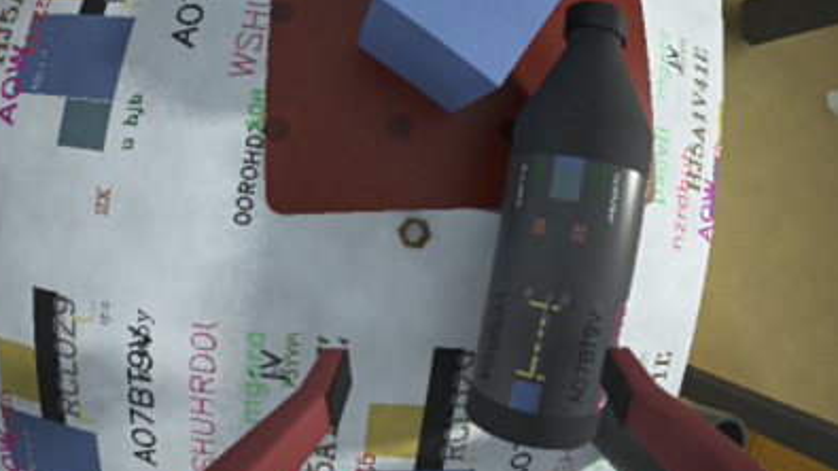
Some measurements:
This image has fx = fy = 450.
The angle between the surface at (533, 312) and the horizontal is 48 deg.
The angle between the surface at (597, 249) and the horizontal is 11 deg.
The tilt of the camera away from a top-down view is 14 deg.
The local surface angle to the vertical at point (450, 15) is 90 deg.
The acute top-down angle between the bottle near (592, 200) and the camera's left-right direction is 80 deg.
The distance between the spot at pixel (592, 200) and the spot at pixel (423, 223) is 7.5 centimeters.
